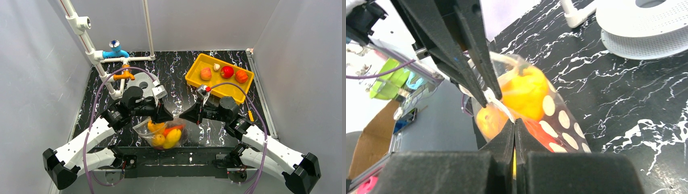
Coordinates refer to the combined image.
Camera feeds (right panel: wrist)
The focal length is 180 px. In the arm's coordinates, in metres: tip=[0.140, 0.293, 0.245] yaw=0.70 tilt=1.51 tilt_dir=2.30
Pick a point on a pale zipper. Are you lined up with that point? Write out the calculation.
Pale zipper: pixel (499, 106)
Where the gripper would land, going straight down: (581, 174)
Error right in the image ≈ -0.012 m
Error up in the image ≈ 0.017 m
Image right, in the arm's axes = (cos(yaw), sin(yaw)) = (cos(0.70), sin(0.70)) = (0.765, 0.644)
Image up, in the arm's axes = (-sin(yaw), cos(yaw)) = (-0.644, 0.765)
Move = error right · image right + error up · image up = -0.012 · (0.765, 0.644) + 0.017 · (-0.644, 0.765) = (-0.020, 0.005) m
Goal = tip + move = (0.140, 0.293) + (-0.020, 0.005) = (0.120, 0.298) m
Distance to move = √((-0.020)² + 0.005²) = 0.021 m
Lined up (within 0.02 m)? 0.021 ≥ 0.02, so no
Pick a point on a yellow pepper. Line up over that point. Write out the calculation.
Yellow pepper: pixel (527, 92)
Where the gripper would land, going straight down: (581, 174)
Error right in the image ≈ -0.004 m
Error up in the image ≈ 0.057 m
Image right, in the arm's axes = (cos(yaw), sin(yaw)) = (cos(0.70), sin(0.70)) = (0.765, 0.644)
Image up, in the arm's axes = (-sin(yaw), cos(yaw)) = (-0.644, 0.765)
Move = error right · image right + error up · image up = -0.004 · (0.765, 0.644) + 0.057 · (-0.644, 0.765) = (-0.040, 0.041) m
Goal = tip + move = (0.140, 0.293) + (-0.040, 0.041) = (0.100, 0.334) m
Distance to move = √((-0.040)² + 0.041²) = 0.057 m
Lined up before moving (within 0.02 m)? 0.057 ≥ 0.02, so no
